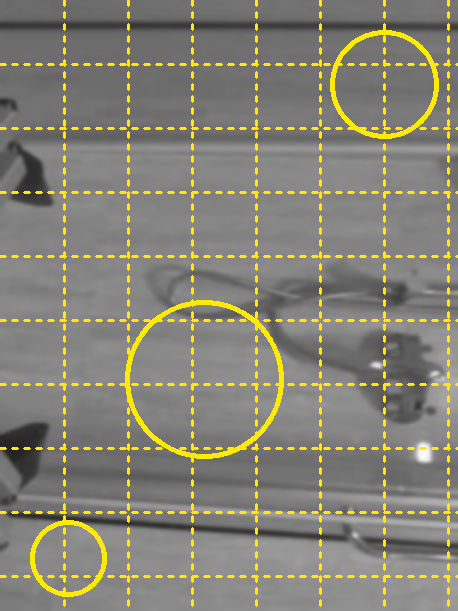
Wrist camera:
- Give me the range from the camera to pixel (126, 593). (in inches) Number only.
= 41
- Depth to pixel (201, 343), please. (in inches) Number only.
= 45
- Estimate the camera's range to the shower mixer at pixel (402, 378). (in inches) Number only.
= 43
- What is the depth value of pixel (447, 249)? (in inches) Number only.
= 48
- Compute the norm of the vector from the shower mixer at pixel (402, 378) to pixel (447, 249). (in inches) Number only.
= 14
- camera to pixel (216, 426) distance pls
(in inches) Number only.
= 44
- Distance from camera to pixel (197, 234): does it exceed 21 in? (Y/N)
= Y
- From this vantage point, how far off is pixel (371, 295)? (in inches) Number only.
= 46
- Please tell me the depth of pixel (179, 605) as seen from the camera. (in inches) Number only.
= 41
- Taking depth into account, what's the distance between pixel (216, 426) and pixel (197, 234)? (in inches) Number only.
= 19
